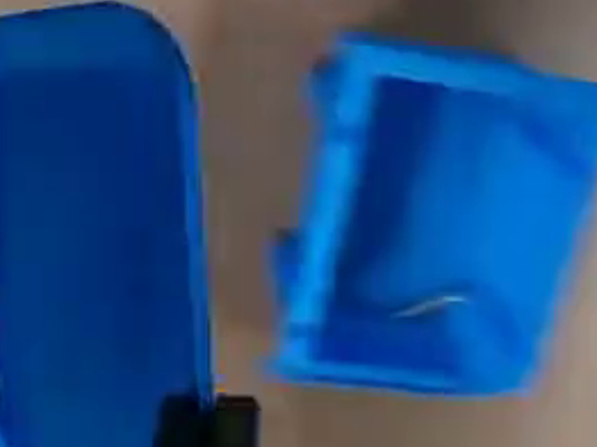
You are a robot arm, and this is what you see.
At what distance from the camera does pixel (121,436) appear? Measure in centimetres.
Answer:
17.3 centimetres.
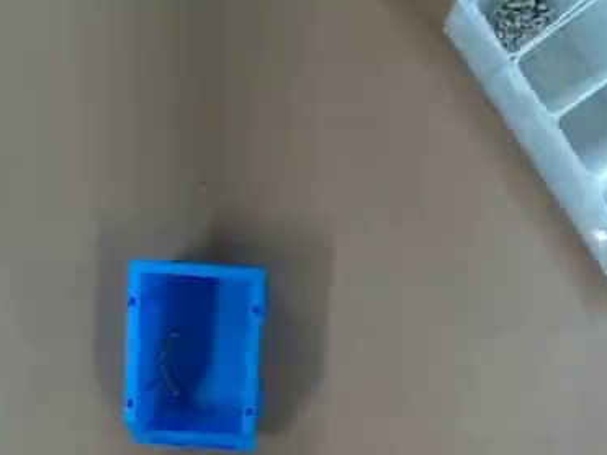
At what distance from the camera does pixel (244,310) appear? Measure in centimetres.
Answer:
60.1 centimetres.
